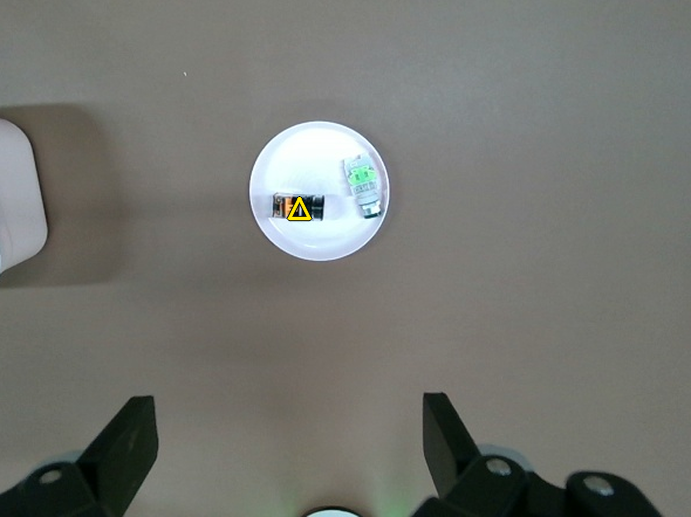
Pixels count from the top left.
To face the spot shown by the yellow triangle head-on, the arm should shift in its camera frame up.
